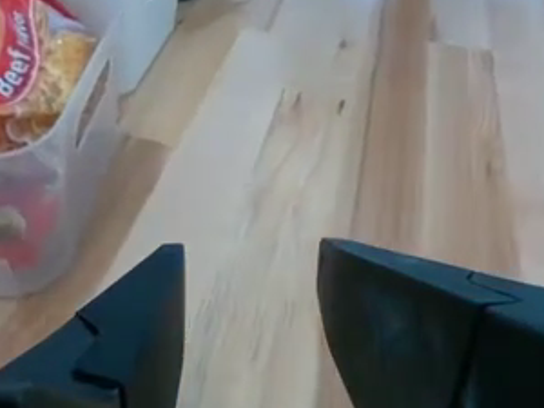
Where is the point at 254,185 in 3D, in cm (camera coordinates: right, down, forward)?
(-1.0, -0.9, 30.2)

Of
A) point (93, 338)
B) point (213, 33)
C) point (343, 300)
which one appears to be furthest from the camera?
point (213, 33)

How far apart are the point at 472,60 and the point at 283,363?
0.935ft

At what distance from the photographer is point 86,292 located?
24.0 cm

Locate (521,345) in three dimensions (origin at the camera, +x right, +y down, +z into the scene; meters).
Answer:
(0.023, 0.013, 0.060)

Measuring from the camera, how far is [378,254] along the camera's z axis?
0.095m

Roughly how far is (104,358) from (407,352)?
0.037 metres

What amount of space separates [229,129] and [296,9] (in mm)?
169

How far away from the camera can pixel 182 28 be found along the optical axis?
1.367ft

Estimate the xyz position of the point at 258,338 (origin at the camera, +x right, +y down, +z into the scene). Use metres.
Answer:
(-0.006, 0.053, 0.238)

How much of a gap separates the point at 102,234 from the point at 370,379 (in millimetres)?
201

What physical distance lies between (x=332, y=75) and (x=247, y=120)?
81mm

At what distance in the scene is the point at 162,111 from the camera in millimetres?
339

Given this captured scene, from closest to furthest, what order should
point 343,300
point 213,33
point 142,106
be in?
point 343,300
point 142,106
point 213,33

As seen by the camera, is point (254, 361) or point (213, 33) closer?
point (254, 361)

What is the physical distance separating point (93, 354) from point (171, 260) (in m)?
0.033

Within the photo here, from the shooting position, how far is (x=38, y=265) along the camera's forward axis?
0.230 metres

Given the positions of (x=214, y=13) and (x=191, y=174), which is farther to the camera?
(x=214, y=13)

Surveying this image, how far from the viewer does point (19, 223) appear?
0.681 ft

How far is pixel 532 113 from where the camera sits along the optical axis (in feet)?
1.254

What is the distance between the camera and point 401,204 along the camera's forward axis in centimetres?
30.6

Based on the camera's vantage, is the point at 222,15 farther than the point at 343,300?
Yes

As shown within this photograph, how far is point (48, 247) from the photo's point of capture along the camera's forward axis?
226 millimetres
